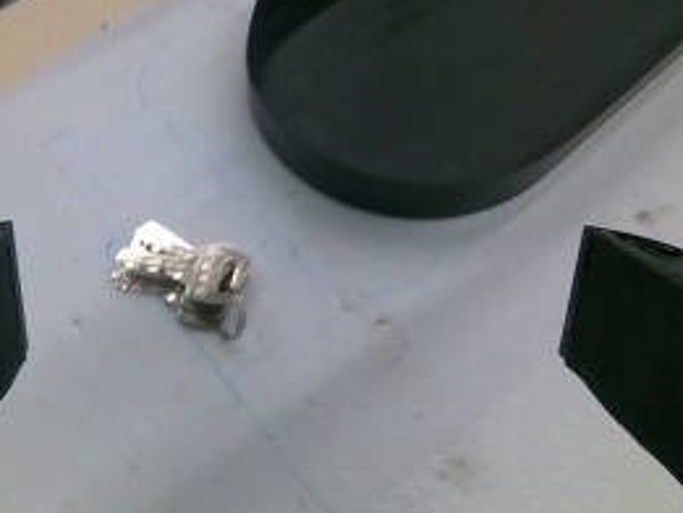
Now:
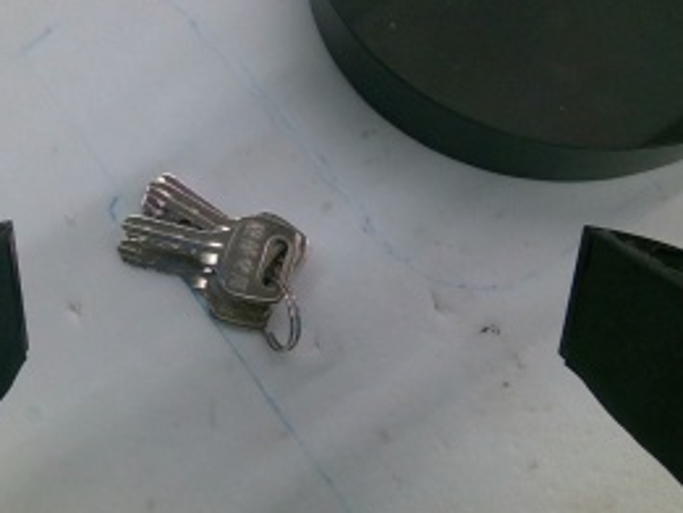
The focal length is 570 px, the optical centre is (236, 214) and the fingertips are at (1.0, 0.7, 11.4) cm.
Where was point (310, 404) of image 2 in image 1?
[255, 382]
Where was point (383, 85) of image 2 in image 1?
[304, 159]
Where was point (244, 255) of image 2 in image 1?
[205, 272]
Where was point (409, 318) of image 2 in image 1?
[326, 316]
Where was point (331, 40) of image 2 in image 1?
[266, 132]
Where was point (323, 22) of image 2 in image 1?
[260, 120]
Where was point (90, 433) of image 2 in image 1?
[85, 415]
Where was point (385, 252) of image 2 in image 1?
[307, 272]
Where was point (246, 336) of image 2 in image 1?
[206, 335]
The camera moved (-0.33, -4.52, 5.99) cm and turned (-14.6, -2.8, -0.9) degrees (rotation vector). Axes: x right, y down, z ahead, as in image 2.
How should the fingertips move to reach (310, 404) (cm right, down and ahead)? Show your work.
Match in image 1: (255, 382)
Lens distortion: small
Corrected for the turn = (255, 382) rotated by (14.6, 2.8, 0.9) degrees = (280, 233)
Disparity in y = 233 - 404 = -171 px
Pixels from centre = 233 - 214 = 19 px
Depth = (focal length * move down - pixels from centre * move ahead) / disparity = (570 * (-4.52) - 19 * 5.99) / (-171) = (-2576.4 - 113.81) / (-171) = -2690.21 / (-171) = 15.7 cm
Right of the camera = (x - centre x) * depth / focal length = (310 - 236) * 15.7 / 570 = 2.0 cm
Down from the camera = (y - centre y) * depth / focal length = (404 - 214) * 15.7 / 570 = 5.2 cm
Offset = (right, down, depth) - fingertips = (2.0, 5.2, 15.7) - (1.0, 0.7, 11.4) = (1.0, 4.5, 4.3) cm
Would closing now pinch that exact spot? no
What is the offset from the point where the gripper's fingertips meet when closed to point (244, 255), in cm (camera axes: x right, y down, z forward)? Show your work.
Match in image 1: (205, 272)
Lens distortion: small
Corrected for the turn = (205, 272) rotated by (14.6, 2.8, 0.9) degrees = (233, 126)
Disparity in y = 126 - 255 = -129 px
Pixels from centre = 126 - 214 = -88 px
Depth = (focal length * move down - pixels from centre * move ahead) / disparity = (570 * (-4.52) - (-88) * 5.99) / (-129) = (-2576.4 - (-527.12)) / (-129) = -2049.28 / (-129) = 15.9 cm
Right of the camera = (x - centre x) * depth / focal length = (244 - 236) * 15.9 / 570 = 0.2 cm
Down from the camera = (y - centre y) * depth / focal length = (255 - 214) * 15.9 / 570 = 1.1 cm
Offset = (right, down, depth) - fingertips = (0.2, 1.1, 15.9) - (1.0, 0.7, 11.4) = (-0.8, 0.4, 4.5) cm
Would closing now pinch that exact spot? no
